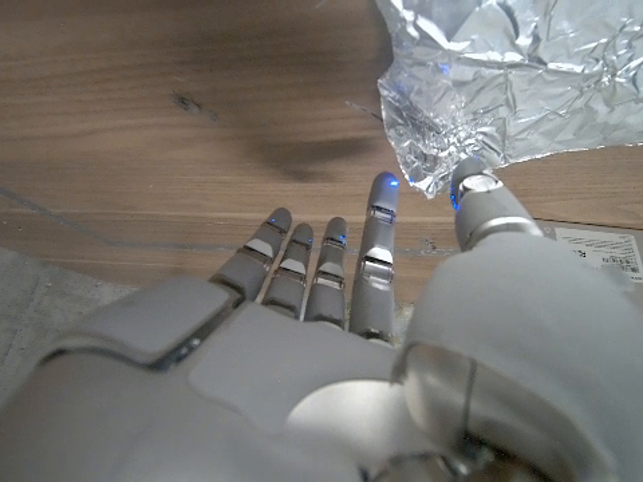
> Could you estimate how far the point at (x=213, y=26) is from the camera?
The depth is 14.0 centimetres.
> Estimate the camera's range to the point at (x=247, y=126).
Looks like 19.2 centimetres.
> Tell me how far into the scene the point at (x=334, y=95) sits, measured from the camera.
16.2 centimetres or so.
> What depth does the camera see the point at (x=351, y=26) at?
I'd say 12.9 centimetres.
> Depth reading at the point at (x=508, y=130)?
About 15.8 centimetres from the camera.
